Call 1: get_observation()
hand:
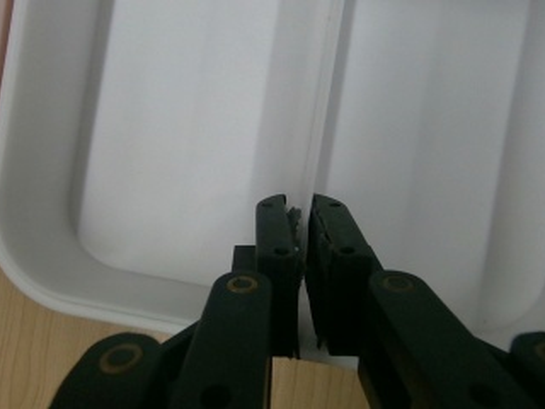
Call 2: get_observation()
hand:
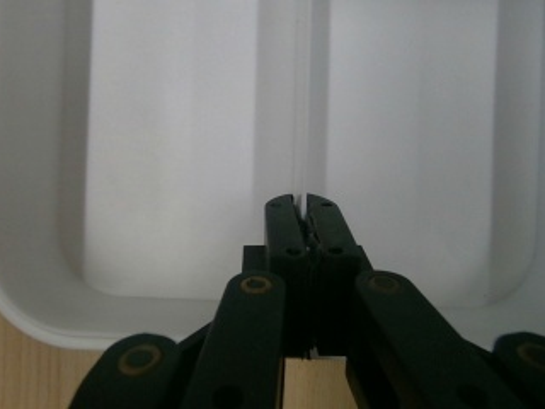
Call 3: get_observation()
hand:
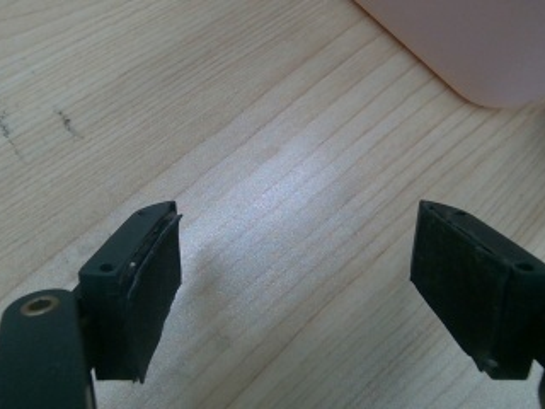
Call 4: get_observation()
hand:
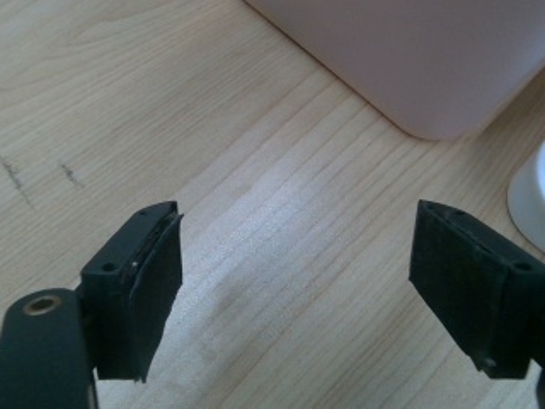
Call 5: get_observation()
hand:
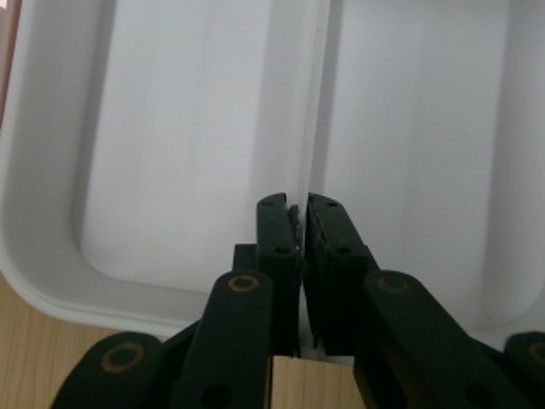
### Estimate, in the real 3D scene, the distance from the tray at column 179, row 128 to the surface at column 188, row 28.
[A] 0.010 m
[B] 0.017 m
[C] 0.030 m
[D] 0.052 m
D

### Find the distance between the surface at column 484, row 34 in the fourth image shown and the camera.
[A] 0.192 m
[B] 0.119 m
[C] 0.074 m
B

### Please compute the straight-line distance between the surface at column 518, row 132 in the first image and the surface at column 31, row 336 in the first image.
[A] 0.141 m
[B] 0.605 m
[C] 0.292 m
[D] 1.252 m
C

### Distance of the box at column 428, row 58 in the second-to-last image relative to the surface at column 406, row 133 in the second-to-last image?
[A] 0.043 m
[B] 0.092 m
A

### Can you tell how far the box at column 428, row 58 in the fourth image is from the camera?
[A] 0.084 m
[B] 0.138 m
B

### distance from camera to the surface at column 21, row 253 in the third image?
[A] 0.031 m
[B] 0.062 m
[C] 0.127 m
C

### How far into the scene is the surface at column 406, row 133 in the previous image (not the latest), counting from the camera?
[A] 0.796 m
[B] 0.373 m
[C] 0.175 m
C

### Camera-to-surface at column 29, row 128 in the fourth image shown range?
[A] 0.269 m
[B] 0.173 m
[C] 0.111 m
B

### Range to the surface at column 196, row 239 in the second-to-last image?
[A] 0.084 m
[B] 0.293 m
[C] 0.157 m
C

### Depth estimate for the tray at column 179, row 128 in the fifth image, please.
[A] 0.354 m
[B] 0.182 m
B

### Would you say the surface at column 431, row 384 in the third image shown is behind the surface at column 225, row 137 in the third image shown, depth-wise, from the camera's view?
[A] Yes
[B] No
B

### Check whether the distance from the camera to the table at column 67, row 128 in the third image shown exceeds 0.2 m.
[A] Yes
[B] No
B

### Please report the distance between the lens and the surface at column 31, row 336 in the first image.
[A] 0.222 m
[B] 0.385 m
A

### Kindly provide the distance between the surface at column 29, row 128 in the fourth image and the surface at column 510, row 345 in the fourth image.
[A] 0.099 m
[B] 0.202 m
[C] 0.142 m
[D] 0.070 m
B

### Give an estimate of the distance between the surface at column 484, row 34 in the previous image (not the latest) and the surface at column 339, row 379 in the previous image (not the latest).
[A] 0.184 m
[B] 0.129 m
B

